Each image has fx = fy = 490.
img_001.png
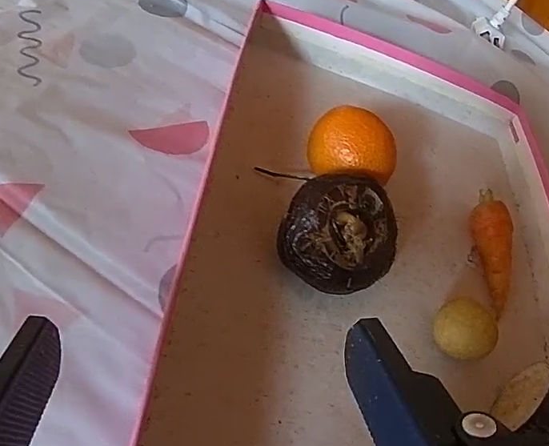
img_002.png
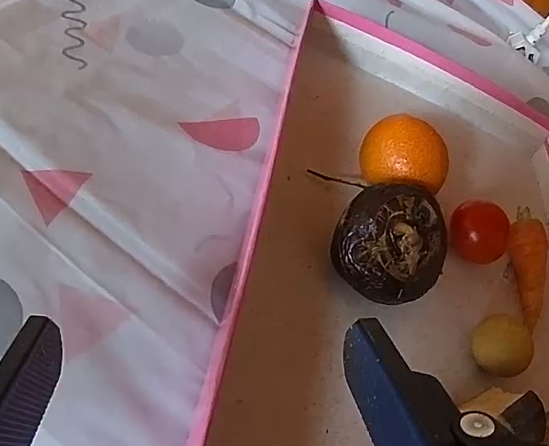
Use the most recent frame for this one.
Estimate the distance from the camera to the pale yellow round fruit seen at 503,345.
about 17.5 cm
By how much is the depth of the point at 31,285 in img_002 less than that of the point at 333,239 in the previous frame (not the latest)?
3.3 cm
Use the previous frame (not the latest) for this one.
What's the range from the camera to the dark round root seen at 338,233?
about 17.4 cm
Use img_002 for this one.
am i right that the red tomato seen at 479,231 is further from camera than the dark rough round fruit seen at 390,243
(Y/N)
Y
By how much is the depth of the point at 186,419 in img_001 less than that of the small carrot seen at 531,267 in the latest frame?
7.4 cm
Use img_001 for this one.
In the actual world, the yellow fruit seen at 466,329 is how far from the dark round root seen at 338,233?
about 6.5 cm
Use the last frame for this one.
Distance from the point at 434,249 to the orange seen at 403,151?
about 4.2 cm
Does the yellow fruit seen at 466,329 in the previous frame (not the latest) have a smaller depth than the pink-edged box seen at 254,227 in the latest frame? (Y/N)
N
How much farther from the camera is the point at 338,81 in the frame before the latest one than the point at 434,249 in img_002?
10.1 cm
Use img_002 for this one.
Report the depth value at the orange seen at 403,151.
about 19.2 cm
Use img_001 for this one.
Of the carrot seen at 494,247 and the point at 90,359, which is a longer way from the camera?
the carrot seen at 494,247
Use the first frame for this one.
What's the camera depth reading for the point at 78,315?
about 15.1 cm
